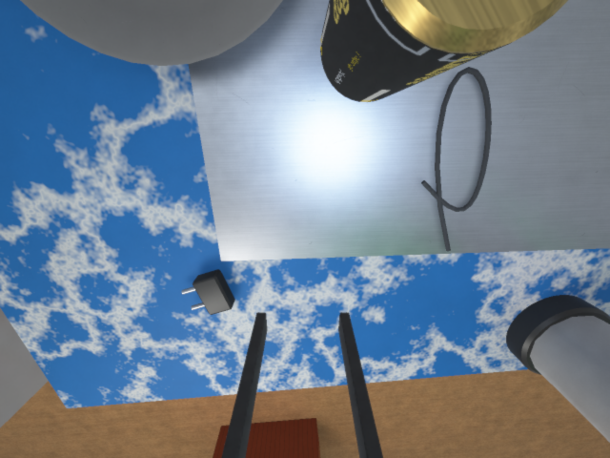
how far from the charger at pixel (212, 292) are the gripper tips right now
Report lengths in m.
Approximately 0.13 m
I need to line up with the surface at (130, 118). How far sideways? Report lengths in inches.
Left 5 in
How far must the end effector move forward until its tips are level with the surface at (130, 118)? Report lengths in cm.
Approximately 11 cm
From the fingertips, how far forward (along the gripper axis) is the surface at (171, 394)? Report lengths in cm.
Approximately 9 cm
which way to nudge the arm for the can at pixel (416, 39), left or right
Right
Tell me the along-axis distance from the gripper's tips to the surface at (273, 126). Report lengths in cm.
Approximately 11 cm
